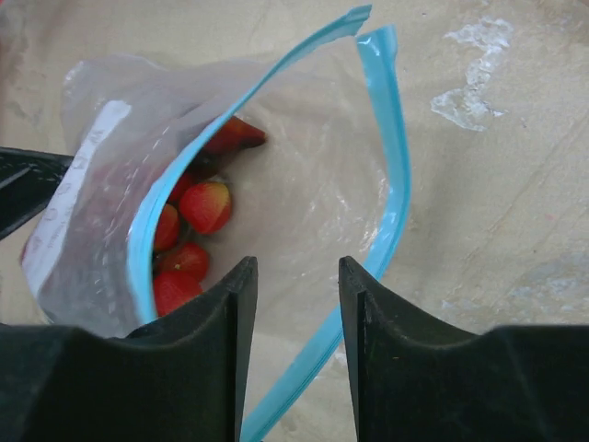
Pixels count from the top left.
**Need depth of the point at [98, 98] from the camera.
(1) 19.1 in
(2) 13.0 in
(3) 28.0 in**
2

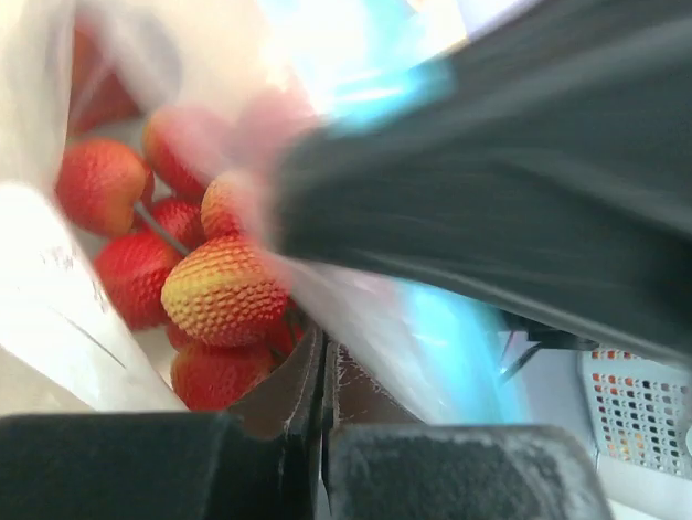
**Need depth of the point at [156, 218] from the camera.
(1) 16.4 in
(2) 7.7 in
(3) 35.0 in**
2

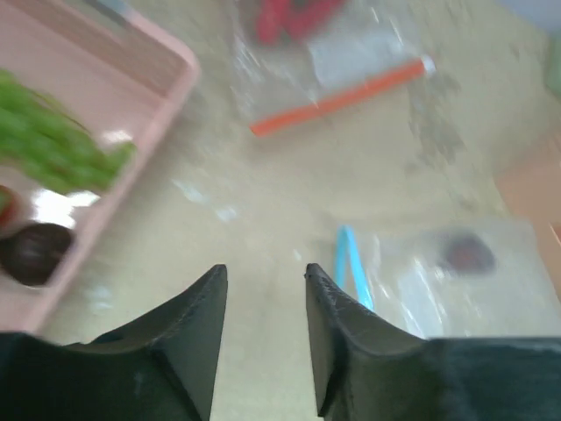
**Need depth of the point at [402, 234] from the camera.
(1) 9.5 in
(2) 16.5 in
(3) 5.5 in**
2

